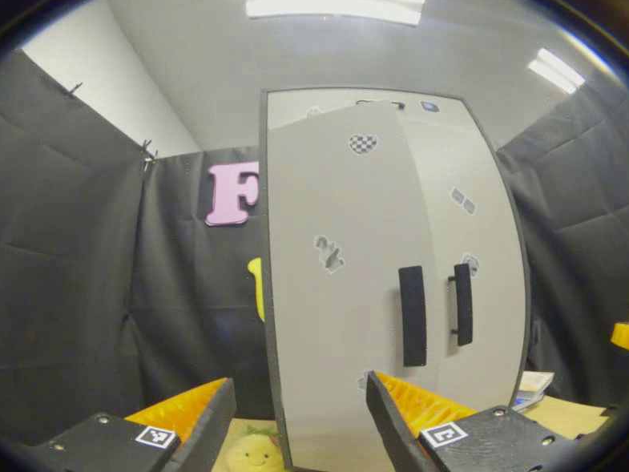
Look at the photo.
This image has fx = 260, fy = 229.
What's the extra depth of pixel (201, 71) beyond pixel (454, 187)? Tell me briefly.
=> That's about 1255 mm.
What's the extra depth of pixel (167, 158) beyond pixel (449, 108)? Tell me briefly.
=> That's about 582 mm.
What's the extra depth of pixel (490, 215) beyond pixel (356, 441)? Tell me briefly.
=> That's about 127 mm.
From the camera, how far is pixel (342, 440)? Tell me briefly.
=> 292 mm.
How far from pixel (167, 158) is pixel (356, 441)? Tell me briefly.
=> Roughly 1429 mm.
